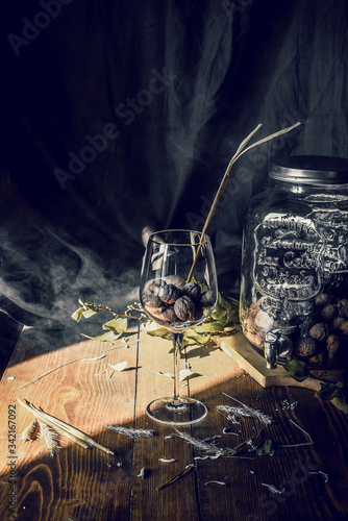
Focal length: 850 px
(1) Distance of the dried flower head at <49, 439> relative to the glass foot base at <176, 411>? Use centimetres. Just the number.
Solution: 14.8
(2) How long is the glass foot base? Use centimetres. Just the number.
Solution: 6.9
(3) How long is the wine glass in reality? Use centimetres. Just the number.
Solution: 21.4
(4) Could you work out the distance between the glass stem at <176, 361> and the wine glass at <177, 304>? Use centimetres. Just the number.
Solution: 8.6
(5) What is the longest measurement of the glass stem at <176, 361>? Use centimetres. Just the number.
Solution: 7.7
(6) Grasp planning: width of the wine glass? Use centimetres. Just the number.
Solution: 8.1
